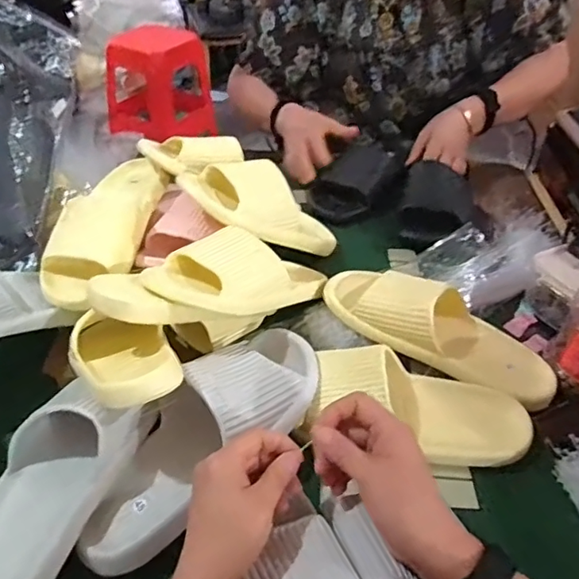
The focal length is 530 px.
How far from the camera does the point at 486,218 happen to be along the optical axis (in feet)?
2.80

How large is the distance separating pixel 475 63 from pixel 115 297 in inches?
32.19

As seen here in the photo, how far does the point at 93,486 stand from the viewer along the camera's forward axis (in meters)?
0.42

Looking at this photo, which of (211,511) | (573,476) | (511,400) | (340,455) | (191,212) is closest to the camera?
(211,511)

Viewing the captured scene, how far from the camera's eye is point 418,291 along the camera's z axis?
1.949ft

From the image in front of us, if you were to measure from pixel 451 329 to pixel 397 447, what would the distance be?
0.26 metres

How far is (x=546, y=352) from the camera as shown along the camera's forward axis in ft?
2.08

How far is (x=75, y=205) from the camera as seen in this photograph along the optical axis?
0.62m

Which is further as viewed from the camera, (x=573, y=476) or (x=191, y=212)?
(x=191, y=212)

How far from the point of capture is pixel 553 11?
960 millimetres

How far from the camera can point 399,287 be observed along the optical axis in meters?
0.60

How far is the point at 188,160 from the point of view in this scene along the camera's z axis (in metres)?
0.68

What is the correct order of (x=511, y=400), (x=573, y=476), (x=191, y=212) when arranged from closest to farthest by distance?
(x=573, y=476), (x=511, y=400), (x=191, y=212)

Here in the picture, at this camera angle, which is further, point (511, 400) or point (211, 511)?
point (511, 400)

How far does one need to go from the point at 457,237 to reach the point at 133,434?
0.49 m

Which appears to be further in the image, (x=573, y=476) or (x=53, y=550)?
(x=573, y=476)

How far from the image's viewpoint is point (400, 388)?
54.5 centimetres

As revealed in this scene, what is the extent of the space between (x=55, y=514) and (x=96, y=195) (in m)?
0.38

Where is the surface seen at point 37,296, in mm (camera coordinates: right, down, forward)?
(-288, 9, 586)

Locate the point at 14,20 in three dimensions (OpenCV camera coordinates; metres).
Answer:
(-0.355, -0.345, 0.684)

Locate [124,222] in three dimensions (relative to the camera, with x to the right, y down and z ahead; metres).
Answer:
(-0.195, -0.077, 0.619)

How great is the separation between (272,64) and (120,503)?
867 millimetres

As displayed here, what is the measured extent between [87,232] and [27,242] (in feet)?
0.36
